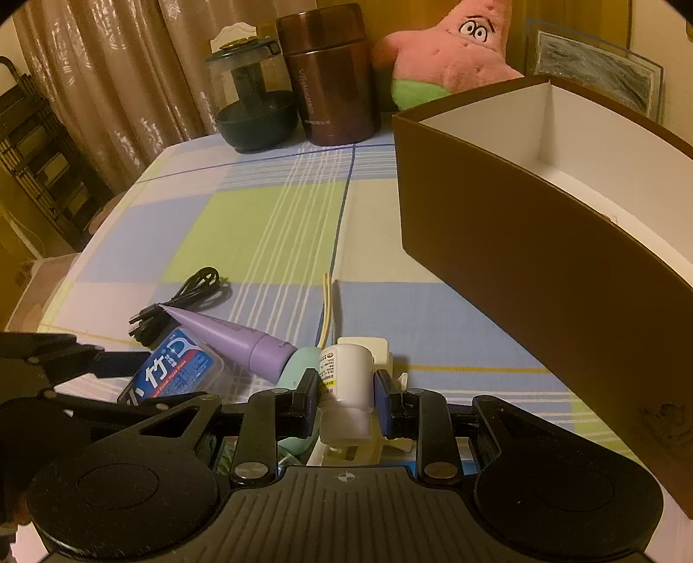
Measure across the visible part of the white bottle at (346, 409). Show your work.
Actual size ≈ 4.4 cm
Endpoints: (346, 343), (346, 446)
Apparent size = 446 − 343 = 103 px
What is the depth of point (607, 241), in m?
0.099
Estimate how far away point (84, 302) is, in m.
0.294
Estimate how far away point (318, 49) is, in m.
0.297
